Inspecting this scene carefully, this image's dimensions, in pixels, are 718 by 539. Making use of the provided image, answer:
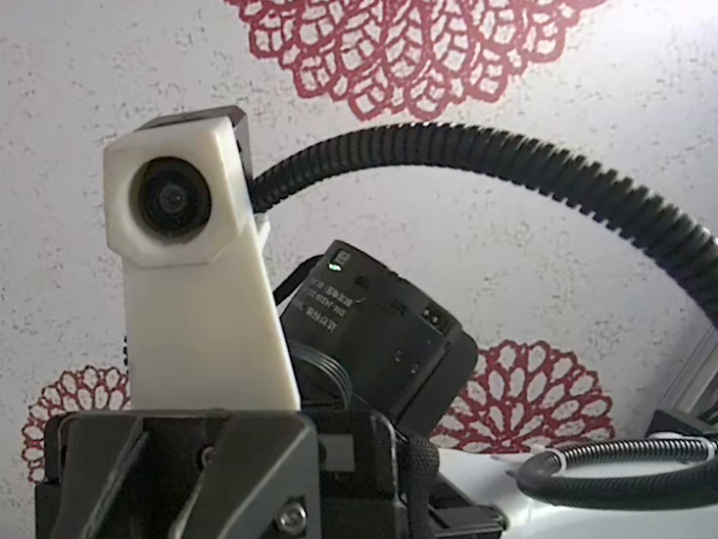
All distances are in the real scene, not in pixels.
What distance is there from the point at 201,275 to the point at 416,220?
1.807 ft

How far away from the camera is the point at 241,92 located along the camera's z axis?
644mm

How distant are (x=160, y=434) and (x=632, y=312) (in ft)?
2.282

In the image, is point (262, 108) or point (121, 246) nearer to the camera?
point (121, 246)

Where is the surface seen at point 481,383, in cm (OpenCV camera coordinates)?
(11.3, 11.1, 76.5)

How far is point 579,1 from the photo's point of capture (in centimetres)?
72.8

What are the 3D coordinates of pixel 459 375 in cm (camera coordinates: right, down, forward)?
(3.4, 3.8, 27.7)

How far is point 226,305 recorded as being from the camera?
0.174m

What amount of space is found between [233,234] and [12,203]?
0.518 m

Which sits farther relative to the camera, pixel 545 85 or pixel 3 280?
pixel 545 85

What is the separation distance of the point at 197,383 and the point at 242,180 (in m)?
0.052

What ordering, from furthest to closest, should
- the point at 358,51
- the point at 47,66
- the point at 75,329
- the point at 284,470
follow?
the point at 358,51, the point at 75,329, the point at 47,66, the point at 284,470

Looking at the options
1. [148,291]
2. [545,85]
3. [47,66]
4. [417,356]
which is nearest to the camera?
[148,291]

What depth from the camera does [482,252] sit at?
0.741m

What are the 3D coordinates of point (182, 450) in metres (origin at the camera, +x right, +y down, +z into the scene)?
(-0.045, 0.044, 0.168)

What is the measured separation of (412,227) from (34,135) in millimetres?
380

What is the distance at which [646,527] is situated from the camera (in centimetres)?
37.7

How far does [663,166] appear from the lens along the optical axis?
780 millimetres

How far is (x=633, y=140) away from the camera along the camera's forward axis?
0.767 meters

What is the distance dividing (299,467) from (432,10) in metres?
0.596

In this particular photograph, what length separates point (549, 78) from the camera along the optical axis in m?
0.732

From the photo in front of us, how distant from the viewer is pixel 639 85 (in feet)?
2.488

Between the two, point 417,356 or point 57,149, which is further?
point 57,149
